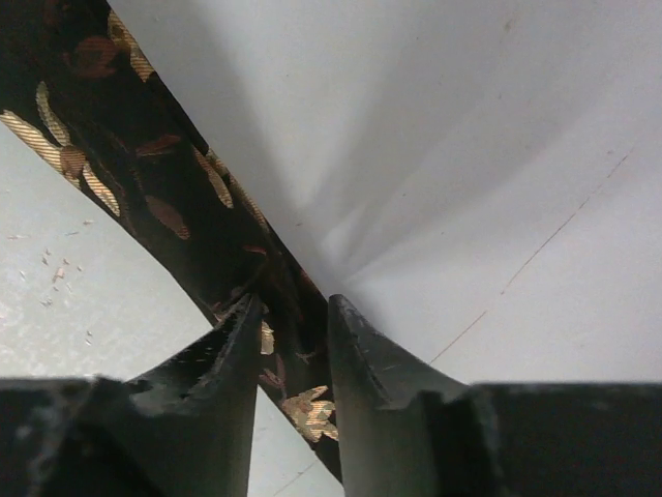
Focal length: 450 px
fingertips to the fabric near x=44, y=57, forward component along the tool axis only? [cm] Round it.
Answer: Looks like 3 cm.
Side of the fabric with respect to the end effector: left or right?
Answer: Left!
